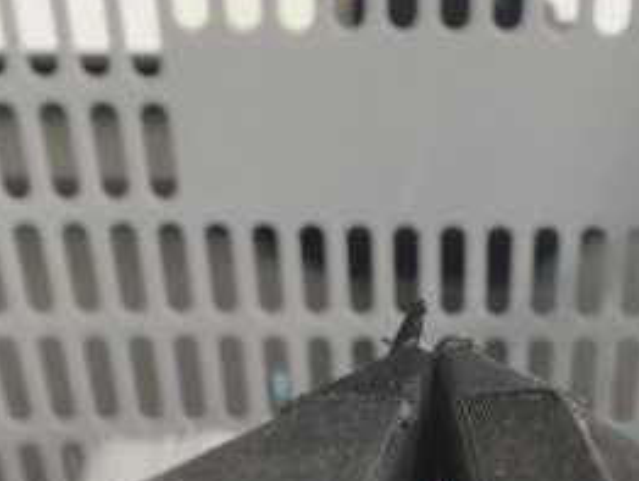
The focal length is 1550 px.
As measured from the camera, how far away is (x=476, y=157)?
20.15 inches

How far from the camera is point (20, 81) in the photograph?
510mm

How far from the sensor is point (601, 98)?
1.644ft

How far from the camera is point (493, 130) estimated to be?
507 millimetres

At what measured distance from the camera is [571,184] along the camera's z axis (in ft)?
1.693

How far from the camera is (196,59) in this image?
49.8cm

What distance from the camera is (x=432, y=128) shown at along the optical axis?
1.663ft

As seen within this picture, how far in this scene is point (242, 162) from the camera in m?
0.515

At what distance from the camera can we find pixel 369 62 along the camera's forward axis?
0.496 metres
